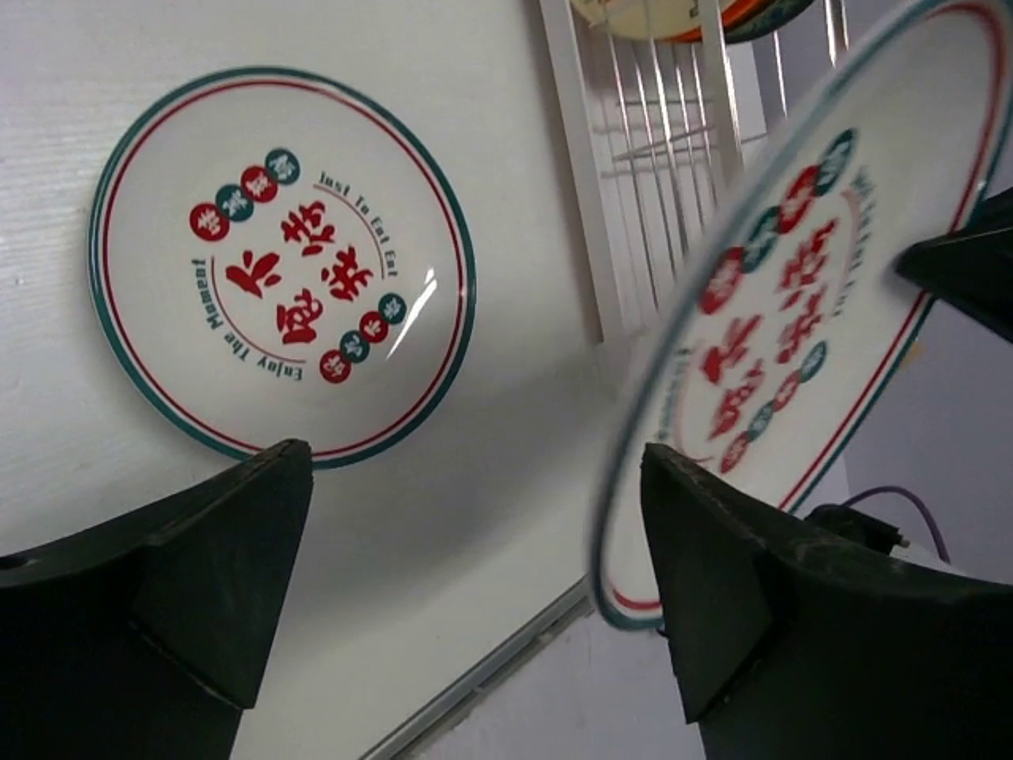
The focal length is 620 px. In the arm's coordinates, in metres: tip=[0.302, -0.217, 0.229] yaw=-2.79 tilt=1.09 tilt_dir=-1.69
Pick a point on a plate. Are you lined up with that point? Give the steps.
Plate: at (282, 262)
Spot straight below the gripper: (223, 429)
Offset right in the picture ≈ 0.027 m
Offset up in the picture ≈ 0.084 m
Picture right, in the arm's axes = (cos(yaw), sin(yaw)) = (cos(-2.79), sin(-2.79)) = (-0.939, -0.344)
Picture up, in the arm's axes = (-sin(yaw), cos(yaw)) = (0.344, -0.939)
Move = offset right * picture right + offset up * picture up = 0.027 * (-0.939, -0.344) + 0.084 * (0.344, -0.939) = (0.004, -0.088) m
Goal = tip + move = (0.302, -0.217) + (0.004, -0.088) = (0.306, -0.305) m
Distance to move = sqrt(0.004^2 + (-0.088)^2) = 0.088 m
Lined up (within 0.02 m)? 0.088 >= 0.02, so no
